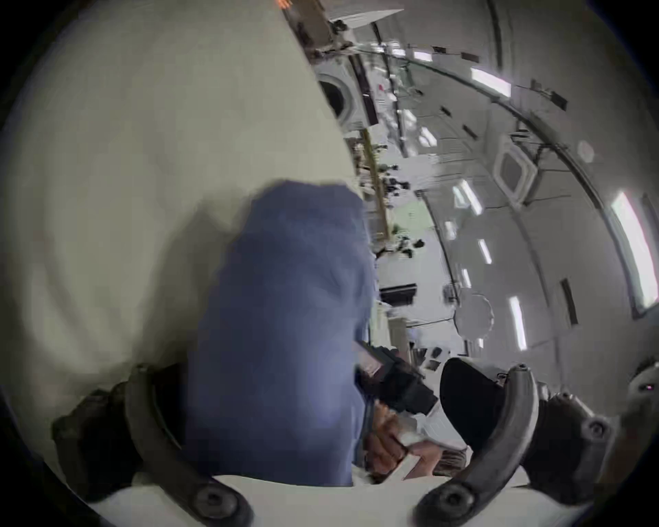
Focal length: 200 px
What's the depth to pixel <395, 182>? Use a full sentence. The estimated depth of pixel <395, 182> from the camera is 13.8 ft.
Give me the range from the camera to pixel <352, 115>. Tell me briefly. The photo places pixel <352, 115> at a depth of 3.7 ft.
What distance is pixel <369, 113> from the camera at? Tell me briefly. Pixel <369, 113> appears at a camera distance of 3.6 ft.
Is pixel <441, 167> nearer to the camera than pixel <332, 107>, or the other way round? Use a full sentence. Between pixel <332, 107> and pixel <441, 167>, the lens is nearest to pixel <332, 107>.
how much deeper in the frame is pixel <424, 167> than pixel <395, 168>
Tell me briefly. Depth-wise, pixel <424, 167> exceeds pixel <395, 168> by 2.6 ft.
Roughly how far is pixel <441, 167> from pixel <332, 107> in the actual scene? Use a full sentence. A straight line from pixel <441, 167> to pixel <332, 107> would be 21.1 ft long.
